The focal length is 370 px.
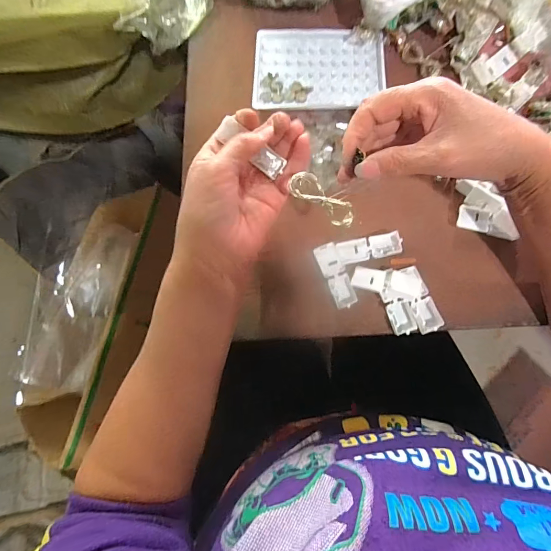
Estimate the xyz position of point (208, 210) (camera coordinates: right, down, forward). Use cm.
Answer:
(-4.3, -4.3, 24.2)

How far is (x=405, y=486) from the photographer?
226mm

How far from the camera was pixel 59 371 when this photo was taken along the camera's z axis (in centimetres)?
80.9

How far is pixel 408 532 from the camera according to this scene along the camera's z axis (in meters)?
0.203

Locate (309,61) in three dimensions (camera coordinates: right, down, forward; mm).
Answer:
(37, -224, 366)

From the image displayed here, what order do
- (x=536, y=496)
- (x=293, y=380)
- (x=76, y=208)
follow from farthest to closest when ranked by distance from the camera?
(x=76, y=208) → (x=293, y=380) → (x=536, y=496)

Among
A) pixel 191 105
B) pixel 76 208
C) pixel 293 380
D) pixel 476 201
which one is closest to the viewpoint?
pixel 476 201

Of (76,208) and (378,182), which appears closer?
(378,182)

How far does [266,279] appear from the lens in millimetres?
329

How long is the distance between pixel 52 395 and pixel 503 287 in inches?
33.02

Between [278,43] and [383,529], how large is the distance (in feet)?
1.375

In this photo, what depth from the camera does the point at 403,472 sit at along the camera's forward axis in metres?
0.233

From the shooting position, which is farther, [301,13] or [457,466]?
[301,13]

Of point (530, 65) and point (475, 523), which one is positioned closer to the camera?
point (475, 523)

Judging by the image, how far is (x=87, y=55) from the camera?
0.398 meters

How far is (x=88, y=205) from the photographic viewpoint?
2.649ft

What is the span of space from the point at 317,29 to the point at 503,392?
97.3 centimetres

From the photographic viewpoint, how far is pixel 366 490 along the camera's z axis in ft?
0.707

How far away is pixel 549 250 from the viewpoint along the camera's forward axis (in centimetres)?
24.7

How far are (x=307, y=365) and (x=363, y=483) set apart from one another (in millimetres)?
332

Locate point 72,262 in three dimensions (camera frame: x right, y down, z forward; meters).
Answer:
(-0.426, -0.032, 0.826)

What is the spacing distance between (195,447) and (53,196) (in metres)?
0.691

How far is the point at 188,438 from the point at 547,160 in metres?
0.304
